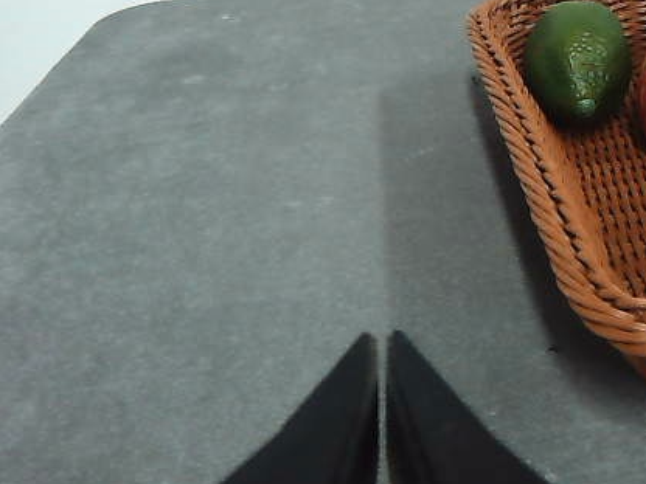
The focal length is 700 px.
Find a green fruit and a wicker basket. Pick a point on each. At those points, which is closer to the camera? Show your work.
Green fruit: pixel (576, 59), depth: about 35.5 cm
Wicker basket: pixel (621, 213), depth: about 31.7 cm
Depths: 31.7 < 35.5
Closer to the camera: wicker basket
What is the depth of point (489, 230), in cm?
33.5
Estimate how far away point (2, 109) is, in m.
0.766
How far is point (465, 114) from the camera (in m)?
0.434
